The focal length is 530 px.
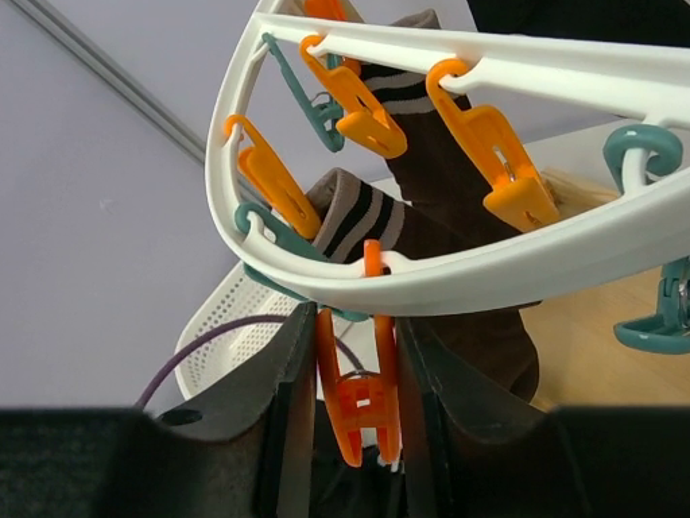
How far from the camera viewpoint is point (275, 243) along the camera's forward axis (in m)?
0.180

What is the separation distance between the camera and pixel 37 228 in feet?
2.586

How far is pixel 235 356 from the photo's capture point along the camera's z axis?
0.893 metres

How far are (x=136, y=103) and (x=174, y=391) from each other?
0.504 metres

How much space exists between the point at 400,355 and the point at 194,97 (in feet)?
2.852

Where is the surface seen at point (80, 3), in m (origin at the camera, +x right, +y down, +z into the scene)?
(-0.393, -0.379, 0.783)

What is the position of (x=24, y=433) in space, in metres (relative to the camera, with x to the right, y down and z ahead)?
(-0.020, 0.011, 0.034)

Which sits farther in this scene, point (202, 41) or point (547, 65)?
point (202, 41)

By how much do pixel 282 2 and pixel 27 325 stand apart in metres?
0.680

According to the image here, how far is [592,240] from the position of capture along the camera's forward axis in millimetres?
93

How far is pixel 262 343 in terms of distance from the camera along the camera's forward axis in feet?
2.858

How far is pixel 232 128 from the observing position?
0.749ft

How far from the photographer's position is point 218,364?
0.887 m

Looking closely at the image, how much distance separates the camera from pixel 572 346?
0.543 m

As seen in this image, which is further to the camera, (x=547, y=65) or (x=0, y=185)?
(x=0, y=185)

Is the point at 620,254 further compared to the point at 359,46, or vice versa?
the point at 359,46

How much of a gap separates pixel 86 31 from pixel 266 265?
0.855 m
